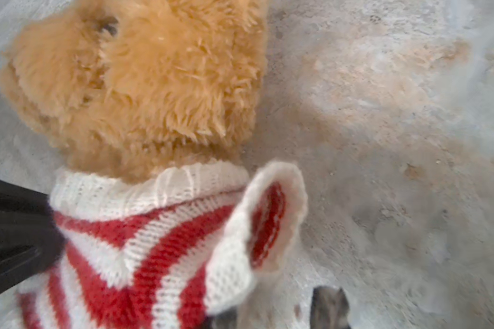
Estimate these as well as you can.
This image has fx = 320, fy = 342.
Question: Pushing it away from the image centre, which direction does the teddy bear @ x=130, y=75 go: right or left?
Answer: left

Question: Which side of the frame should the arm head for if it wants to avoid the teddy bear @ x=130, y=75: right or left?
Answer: right

